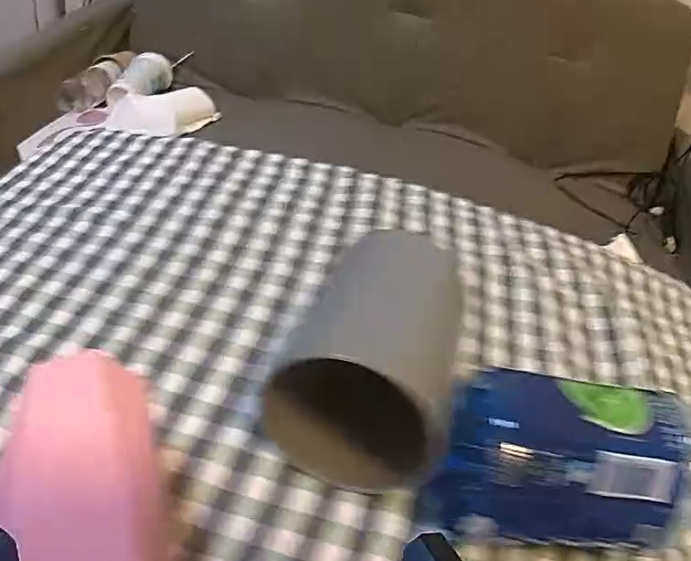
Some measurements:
(1) What's the range from the camera to the blue wipes pack @ (569, 464)? Answer in centimetres.
Solution: Looking through the camera, the blue wipes pack @ (569, 464) is about 17.9 cm away.
(2) What's the distance to the pink cup @ (90, 492) from the camera position? Answer in centimetres.
Solution: The depth of the pink cup @ (90, 492) is 13.9 cm.
(3) Ranking the spot at pixel (157, 151) and the checked tablecloth @ (122, 263) by distance from the camera, which comes out farther?
Solution: When the spot at pixel (157, 151) and the checked tablecloth @ (122, 263) are compared by camera distance, the farther is the spot at pixel (157, 151).
(4) Please report how much more distance separates the camera from the spot at pixel (355, 1) than from the spot at pixel (535, 471). Answer in centimetres.
Solution: Taking the spot at pixel (535, 471) as the reference, the spot at pixel (355, 1) is farther away by 85.4 cm.
(5) Say how far the blue wipes pack @ (569, 464) is from the spot at pixel (606, 485). Answer in centimetres.
Solution: The distance of the blue wipes pack @ (569, 464) from the spot at pixel (606, 485) is about 2.0 cm.
